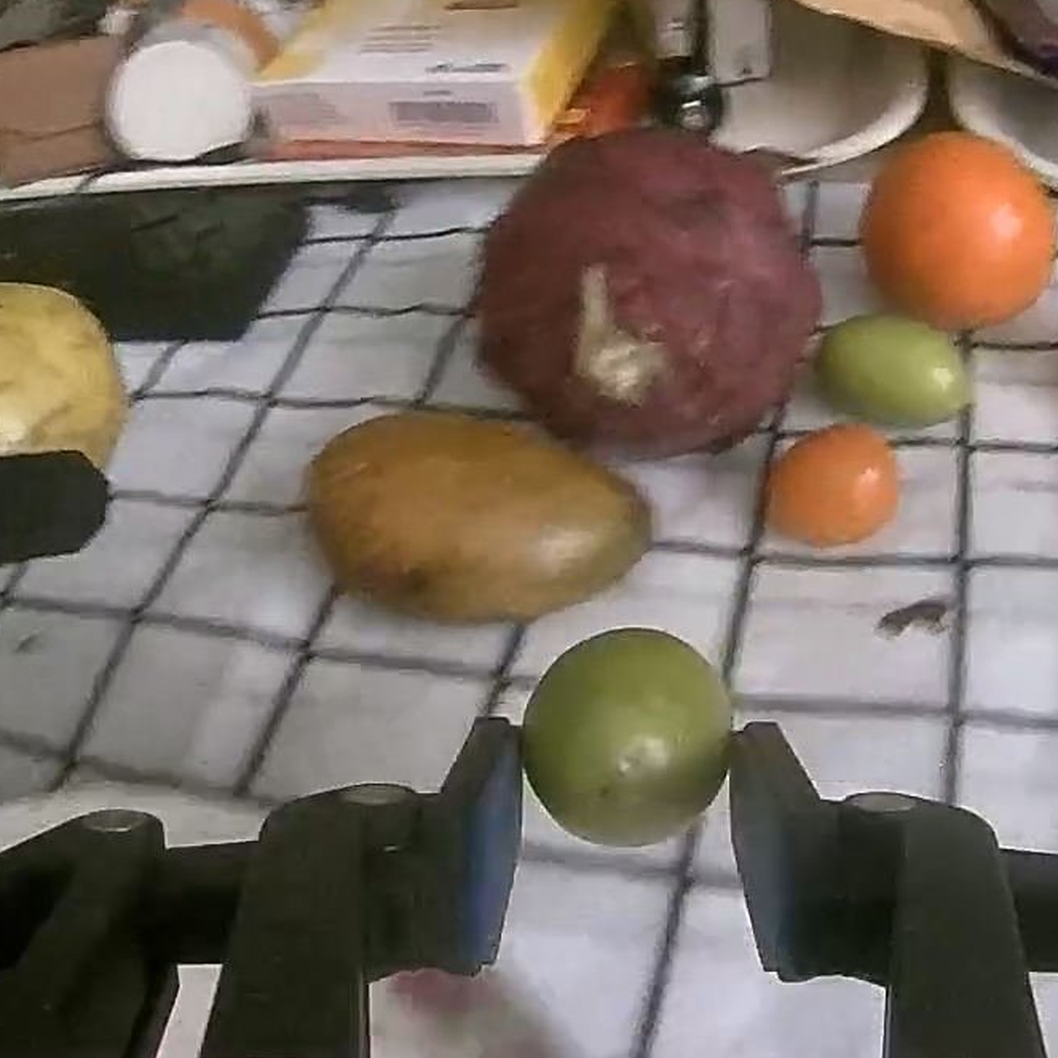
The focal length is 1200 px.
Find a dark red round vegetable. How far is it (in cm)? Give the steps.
Pixel: (645, 305)
Edges: (483, 261), (815, 324)
Apparent size = √((815 - 483)² + (324 - 261)²) = 338 px
Real size ≈ 7.5 cm
Distance from the camera = focal length × real size / apparent size = 1200 × 7.5 / 338 = 26.6 cm
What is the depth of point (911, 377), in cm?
27.2
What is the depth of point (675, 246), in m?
0.244
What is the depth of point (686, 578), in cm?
26.0
